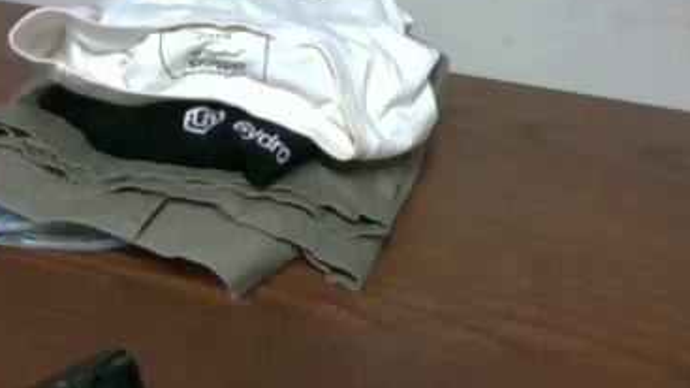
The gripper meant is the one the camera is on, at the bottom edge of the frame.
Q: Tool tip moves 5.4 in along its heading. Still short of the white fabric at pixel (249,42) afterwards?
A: Yep.
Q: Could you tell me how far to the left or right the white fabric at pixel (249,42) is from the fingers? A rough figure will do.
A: Left by 11 cm.
